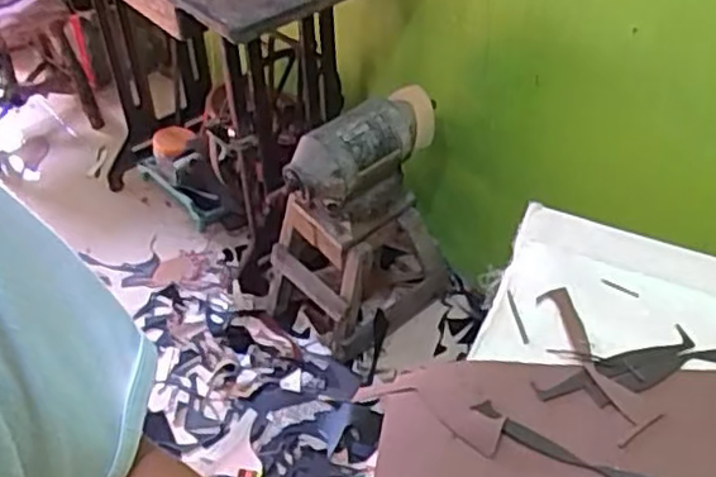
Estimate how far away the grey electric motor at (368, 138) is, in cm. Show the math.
Edges: (286, 187), (432, 100)
Real size: about 29.2 cm
Apparent size = sqrt((432 - 286)^2 + (187 - 100)^2) = 170 px
Focal length: about 810 px
Distance = focal length * real size / apparent size = 810 * 29.2 / 170 = 139.1 cm
